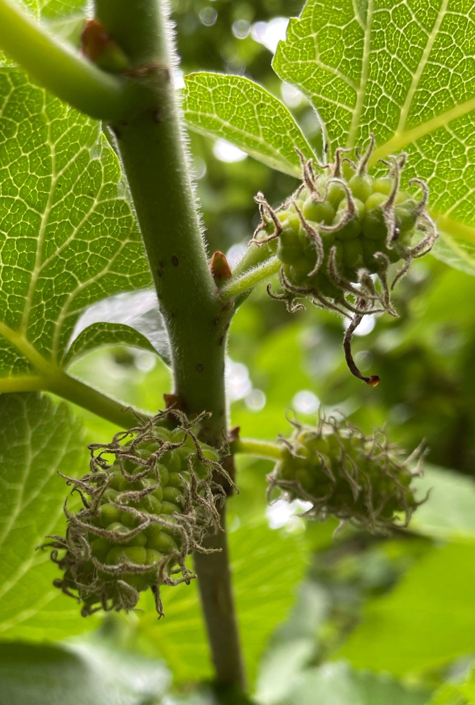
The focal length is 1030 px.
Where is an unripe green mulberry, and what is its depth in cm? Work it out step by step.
Pixel: (347, 238)
Endpoints: (294, 310), (404, 154)
Size in pixels = √((404 − 294)² + (310 − 154)²) = 191 px
Actual size ≈ 1.6 cm
Distance = focal length × actual size / size in pixels = 1030 × 1.6 / 191 = 8.6 cm
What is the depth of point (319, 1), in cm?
10.1
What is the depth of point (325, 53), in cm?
10.3
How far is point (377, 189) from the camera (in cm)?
8.8
